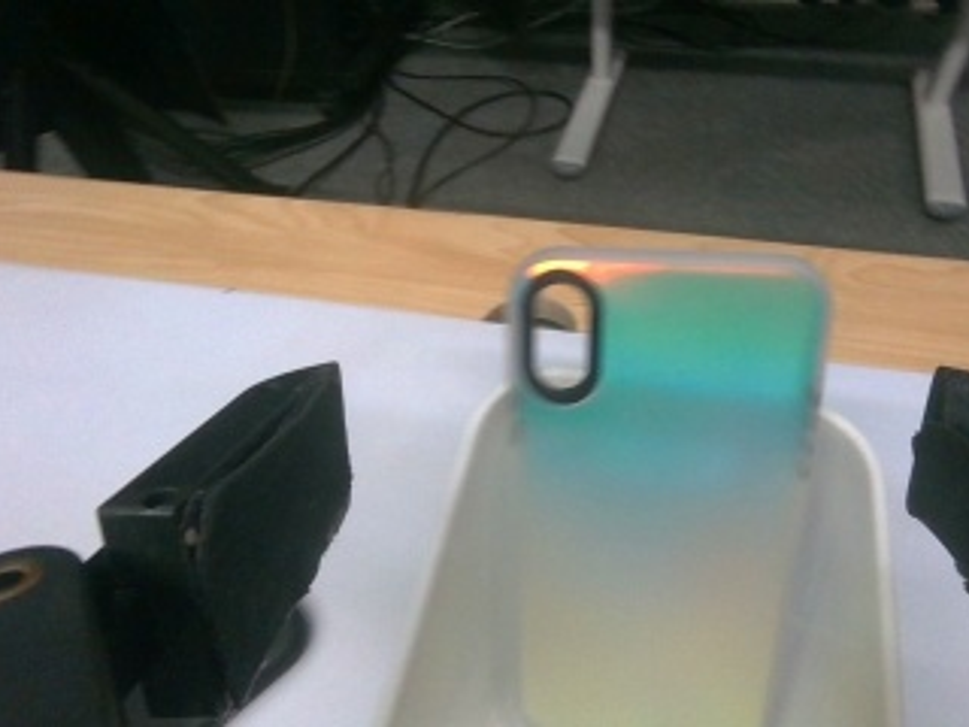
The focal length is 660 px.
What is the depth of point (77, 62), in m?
1.221
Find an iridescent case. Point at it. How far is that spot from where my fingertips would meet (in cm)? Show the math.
Where the fingertips would meet: pixel (613, 400), depth ≈ 11.2 cm
Iridescent case: pixel (664, 440), depth ≈ 16.2 cm
Forward = object depth - fingertip depth = 16.2 - 11.2 = 5.0 cm
Right of the fingertips ≈ 1.7 cm
Down from the fingertips ≈ 1.3 cm
Distance = sqrt(forward^2 + right^2 + down^2) = sqrt(5.0^2 + 1.7^2 + 1.3^2) = 5.4 cm
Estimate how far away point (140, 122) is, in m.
1.294
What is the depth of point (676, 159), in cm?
143.3
